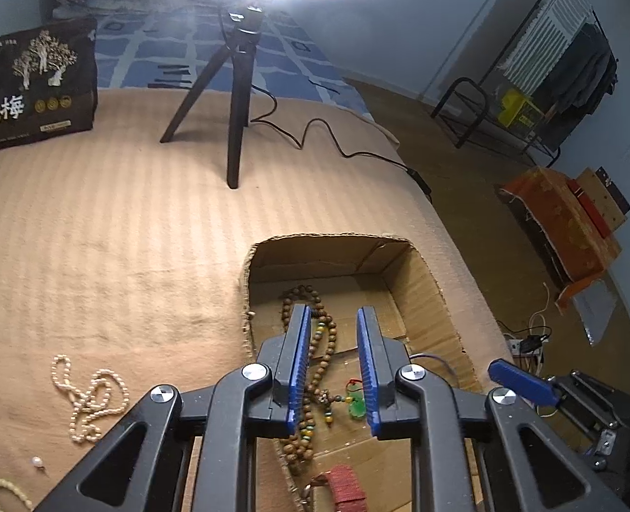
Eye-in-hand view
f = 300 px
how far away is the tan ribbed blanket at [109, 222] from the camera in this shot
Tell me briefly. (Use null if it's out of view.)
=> The depth of the tan ribbed blanket at [109, 222] is 24.9 cm.
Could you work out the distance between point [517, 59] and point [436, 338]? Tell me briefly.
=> Between point [517, 59] and point [436, 338], the distance is 186.7 cm.
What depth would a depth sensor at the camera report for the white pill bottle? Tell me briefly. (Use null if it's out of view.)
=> null
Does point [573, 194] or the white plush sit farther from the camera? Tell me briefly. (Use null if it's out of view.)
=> null
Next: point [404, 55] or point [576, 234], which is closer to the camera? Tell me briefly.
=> Of point [576, 234] and point [404, 55], the one nearer the lens is point [576, 234].
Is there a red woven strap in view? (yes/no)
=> yes
